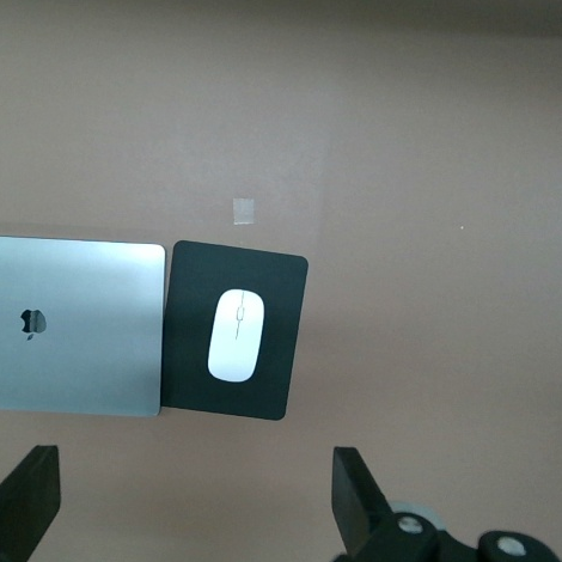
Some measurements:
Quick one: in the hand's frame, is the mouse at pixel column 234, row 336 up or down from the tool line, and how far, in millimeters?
It's 39mm down in the gripper's frame.
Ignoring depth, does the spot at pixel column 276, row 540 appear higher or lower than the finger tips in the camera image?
In the camera image, the spot at pixel column 276, row 540 appears lower than the finger tips.
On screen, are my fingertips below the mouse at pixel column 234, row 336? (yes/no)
Yes.
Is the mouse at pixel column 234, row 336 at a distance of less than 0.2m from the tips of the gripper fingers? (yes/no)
no
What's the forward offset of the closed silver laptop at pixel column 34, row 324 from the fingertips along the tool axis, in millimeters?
It's 387mm.
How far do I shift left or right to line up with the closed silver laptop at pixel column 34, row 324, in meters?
From here, 0.220m to the left.
